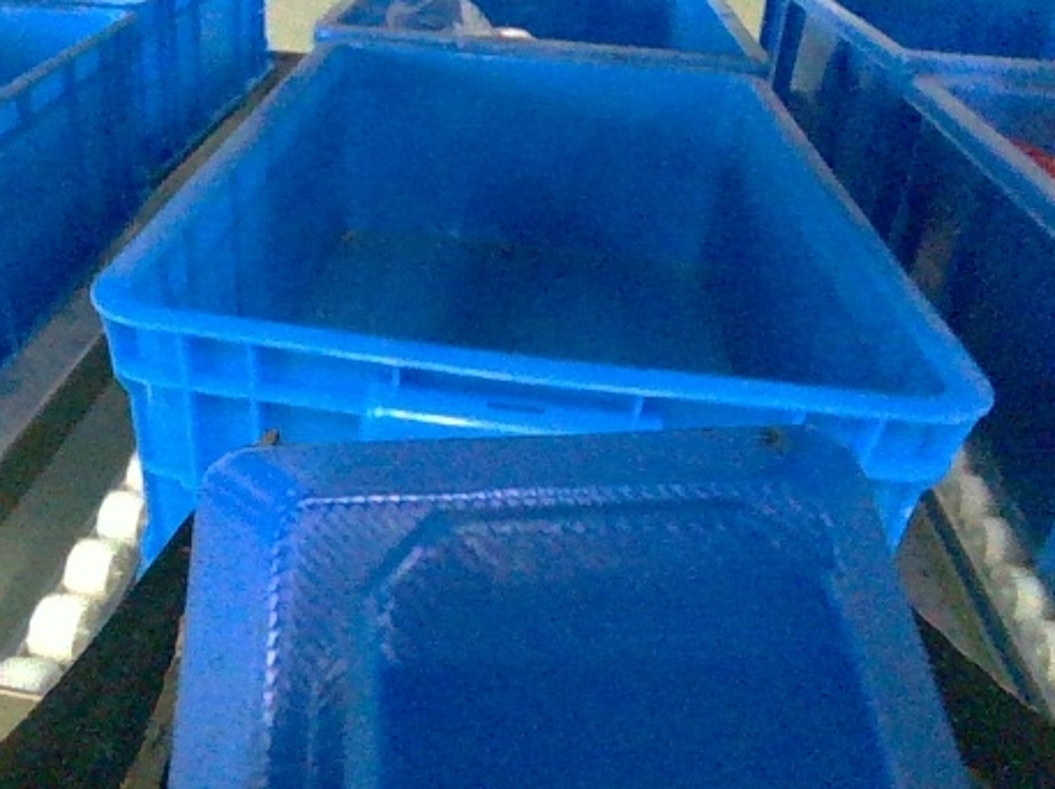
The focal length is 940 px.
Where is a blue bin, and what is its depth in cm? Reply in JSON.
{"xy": [659, 621], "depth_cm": 6.2}
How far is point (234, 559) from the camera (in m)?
0.064
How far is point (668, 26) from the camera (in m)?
1.090
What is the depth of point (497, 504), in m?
0.064
